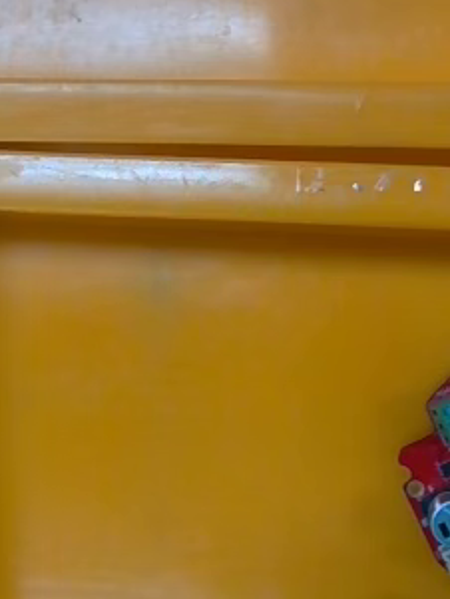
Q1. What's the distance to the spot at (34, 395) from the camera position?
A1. 11.0 in

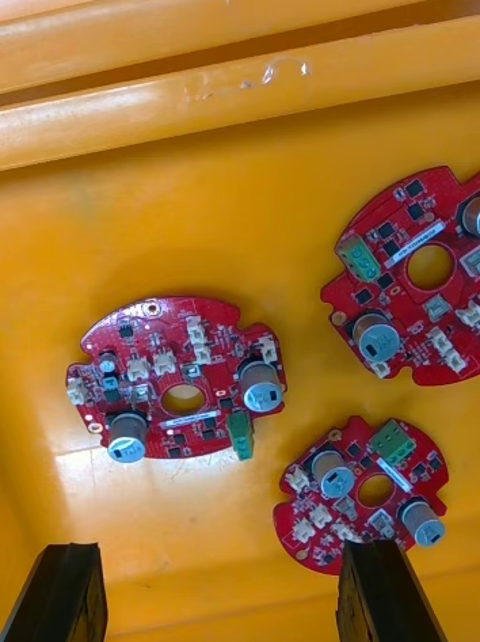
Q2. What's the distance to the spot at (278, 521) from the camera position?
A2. 10.3 in

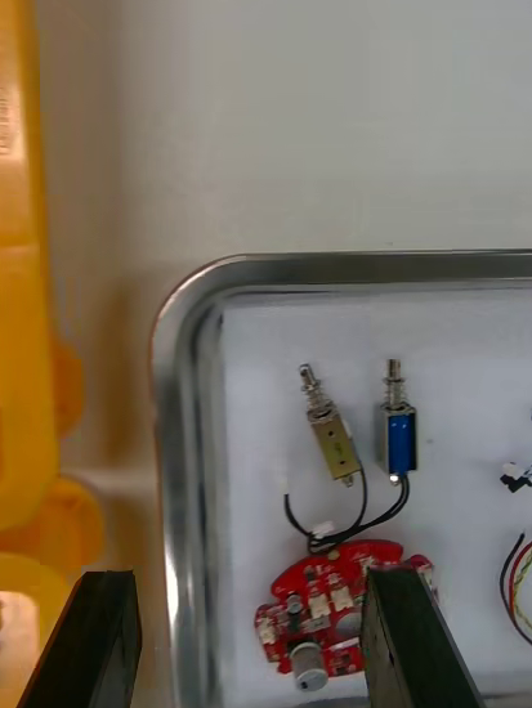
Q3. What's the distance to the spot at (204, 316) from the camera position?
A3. 8.1 in

